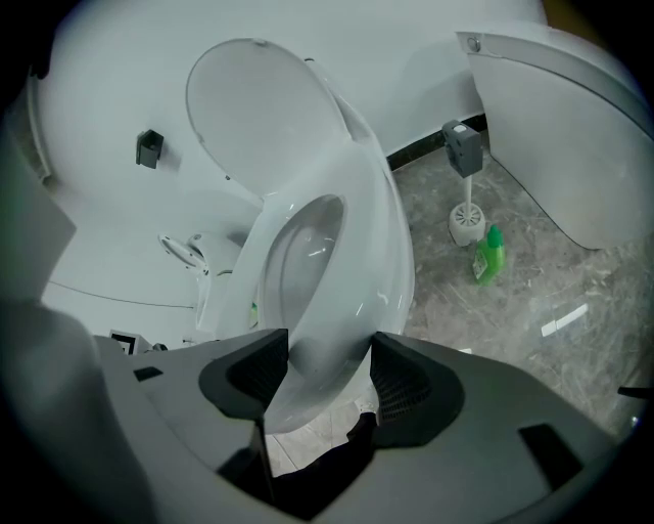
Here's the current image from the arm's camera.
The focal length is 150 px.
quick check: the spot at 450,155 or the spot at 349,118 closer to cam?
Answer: spot at 450,155
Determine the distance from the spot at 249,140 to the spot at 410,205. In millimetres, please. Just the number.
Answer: 624
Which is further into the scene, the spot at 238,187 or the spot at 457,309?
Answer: spot at 238,187
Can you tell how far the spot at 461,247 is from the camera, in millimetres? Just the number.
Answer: 420
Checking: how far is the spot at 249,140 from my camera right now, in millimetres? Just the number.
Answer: 312
